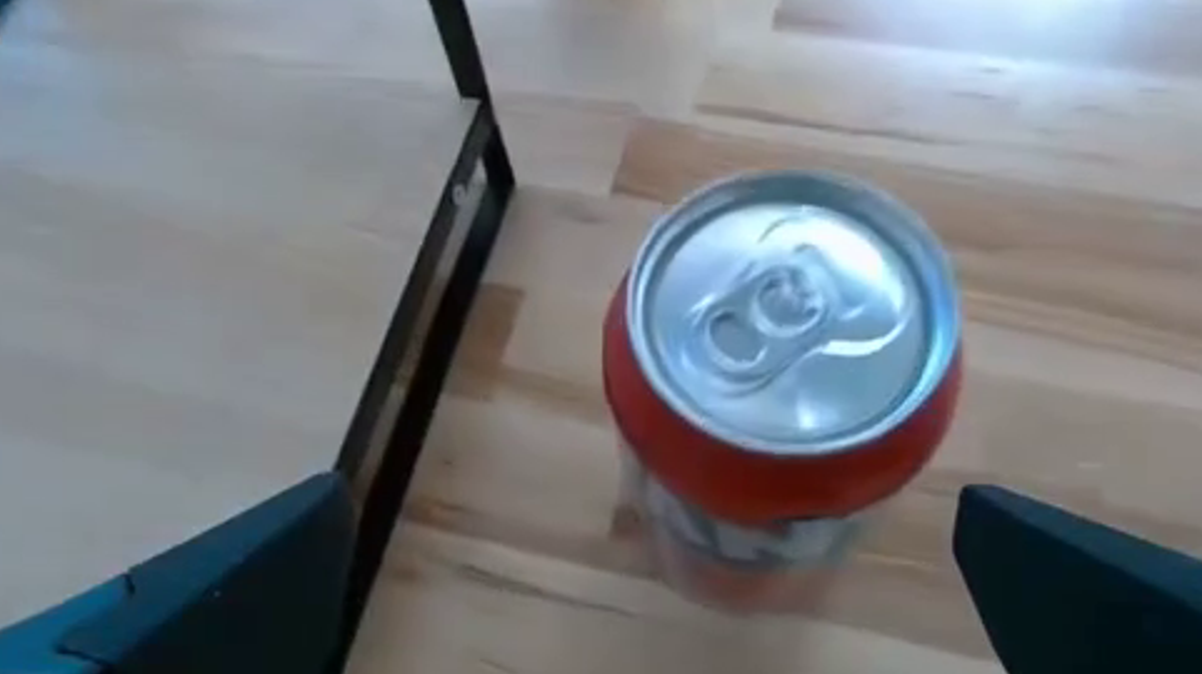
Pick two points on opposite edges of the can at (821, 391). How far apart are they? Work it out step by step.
Real span ~ 5.9 cm
Edge pixels: (605, 391), (958, 391)
Span in the image = 958 - 605 = 353 px
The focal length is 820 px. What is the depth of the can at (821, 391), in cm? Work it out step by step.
Depth = focal length * real span / span in the image = 820 * 5.9 / 353 = 13.7 cm
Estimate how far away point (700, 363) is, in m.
0.137
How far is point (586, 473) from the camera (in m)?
0.256
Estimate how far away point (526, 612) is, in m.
0.241
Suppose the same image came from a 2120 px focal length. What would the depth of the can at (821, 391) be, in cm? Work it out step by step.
Depth = focal length * real span / span in the image = 2120 * 5.9 / 353 = 35.4 cm
